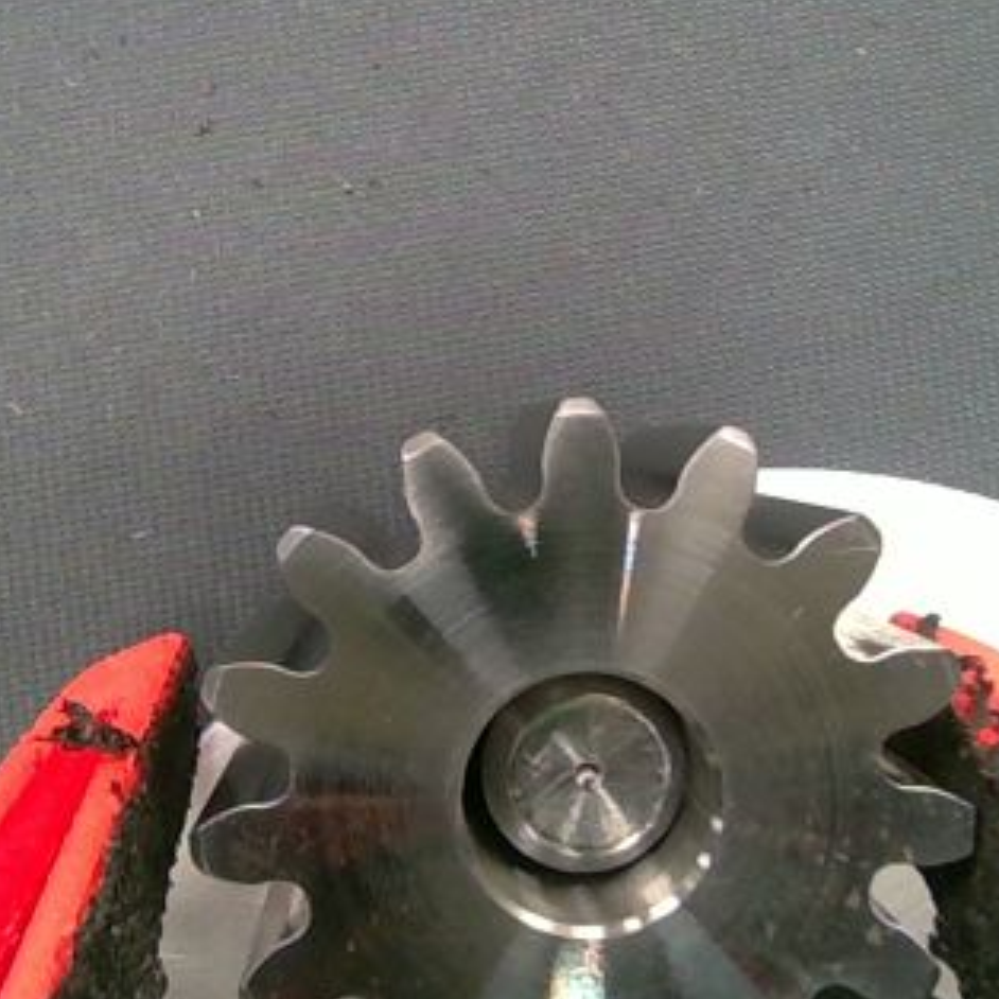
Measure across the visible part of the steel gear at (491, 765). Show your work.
Real span ≈ 4.2 cm
Endpoints: (237, 765), (892, 765)
Span in the image = 892 − 237 = 655 px
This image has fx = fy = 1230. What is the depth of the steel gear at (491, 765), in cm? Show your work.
Depth = focal length × real span ÷ span in the image = 1230 × 4.2 ÷ 655 = 7.9 cm
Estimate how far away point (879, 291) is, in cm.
12.3
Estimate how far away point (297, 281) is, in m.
0.119
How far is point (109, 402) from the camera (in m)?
0.117
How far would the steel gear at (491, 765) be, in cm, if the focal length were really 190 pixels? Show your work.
Depth = focal length × real span ÷ span in the image = 190 × 4.2 ÷ 655 = 1.2 cm
